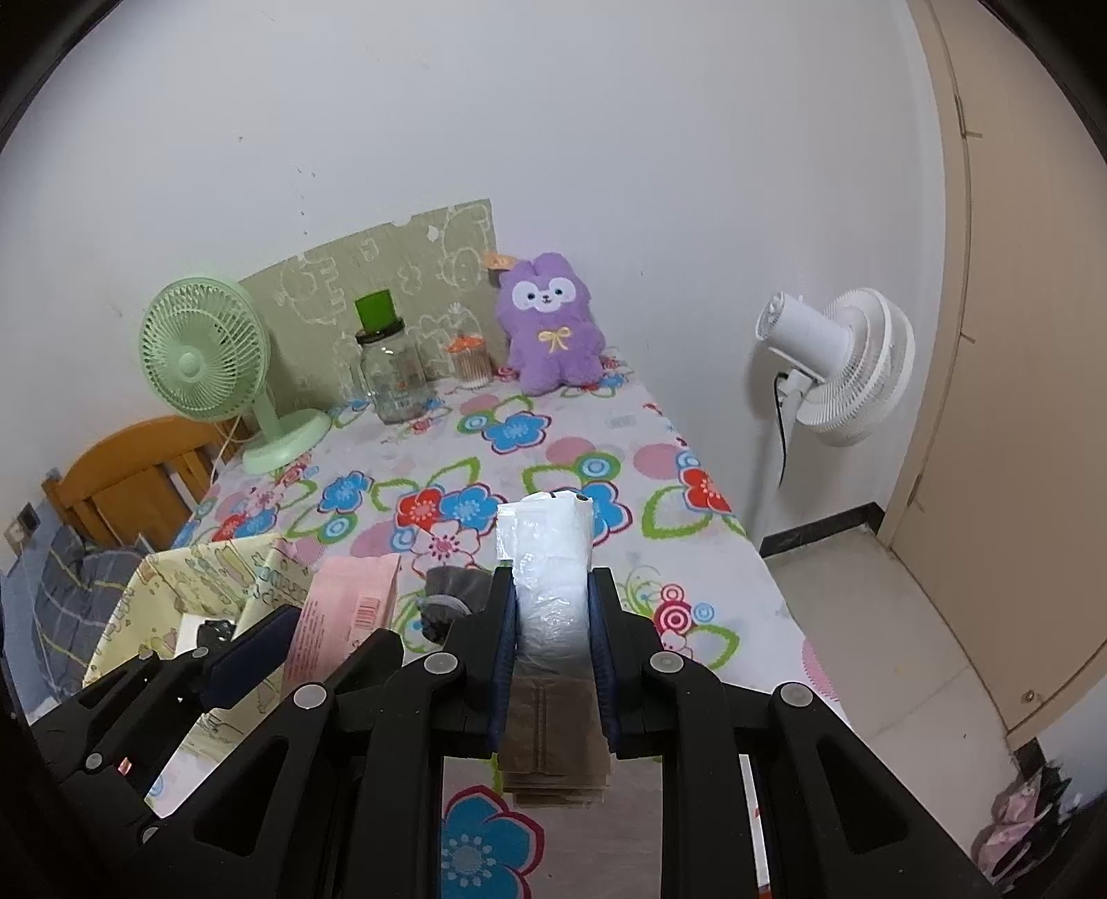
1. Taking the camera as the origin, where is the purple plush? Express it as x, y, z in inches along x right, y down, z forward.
(-0.3, -8.7, 22.0)
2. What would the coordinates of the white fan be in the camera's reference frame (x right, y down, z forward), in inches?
(18.9, -7.5, 21.1)
